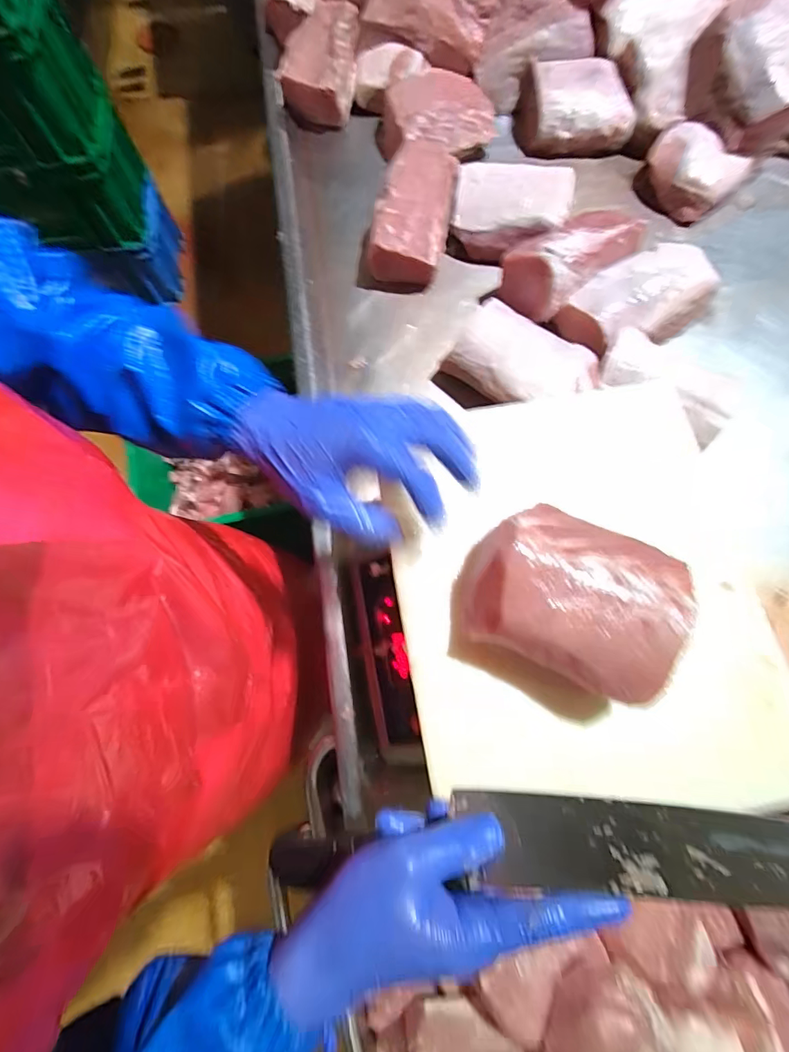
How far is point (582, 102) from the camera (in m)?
0.649
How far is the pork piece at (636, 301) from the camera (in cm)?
58.0
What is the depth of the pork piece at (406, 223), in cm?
63.8
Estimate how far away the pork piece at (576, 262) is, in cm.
59.1
